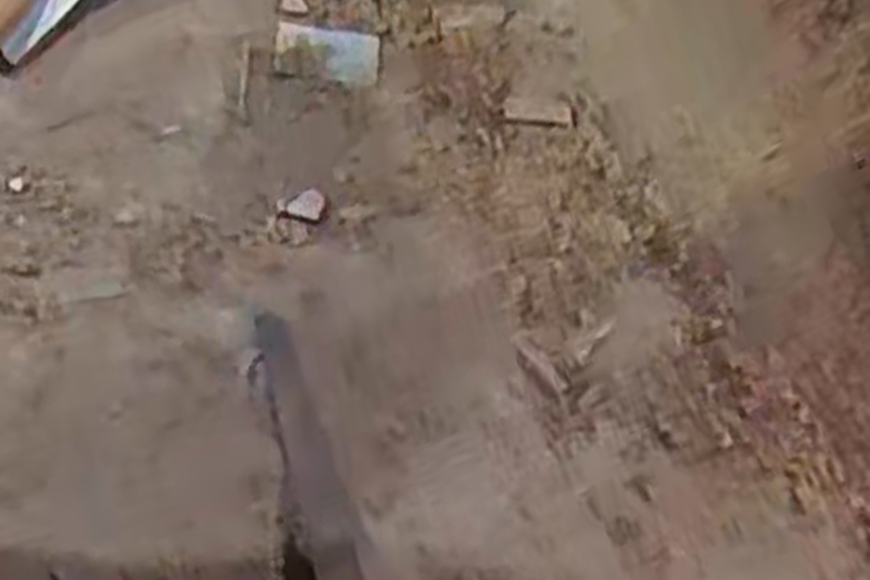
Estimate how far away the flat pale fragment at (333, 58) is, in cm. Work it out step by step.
Opposite edges: (274, 48), (380, 64)
Physical size ≈ 5.9 cm
Apparent size = sqrt((380 - 274)^2 + (64 - 48)^2) = 107 px
Focal length ≈ 1180 px
Depth = focal length * physical size / apparent size = 1180 * 5.9 / 107 = 65.1 cm
